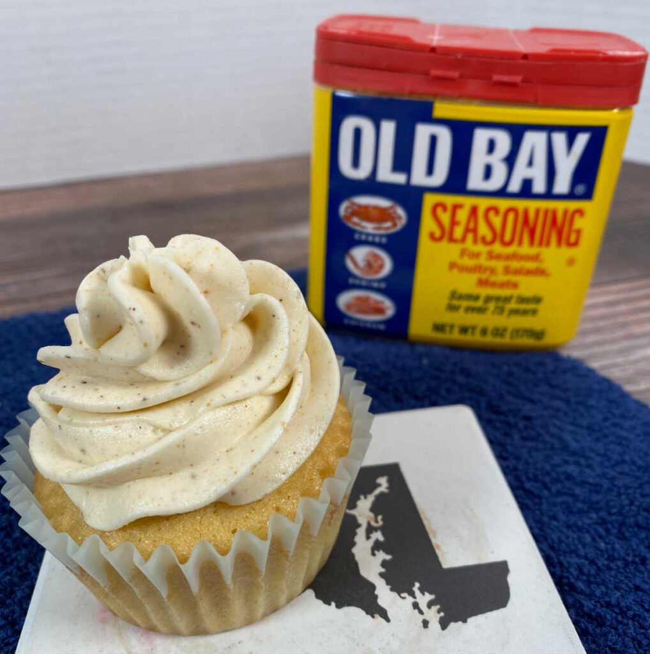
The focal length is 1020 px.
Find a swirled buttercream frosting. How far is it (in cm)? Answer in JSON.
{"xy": [181, 384], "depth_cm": 20.3}
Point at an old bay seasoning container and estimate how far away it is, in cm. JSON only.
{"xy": [462, 177], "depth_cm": 28.1}
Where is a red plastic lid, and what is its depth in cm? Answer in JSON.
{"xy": [479, 61], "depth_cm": 26.5}
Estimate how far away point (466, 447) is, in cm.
25.9
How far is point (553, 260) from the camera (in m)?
0.289
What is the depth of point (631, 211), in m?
0.384
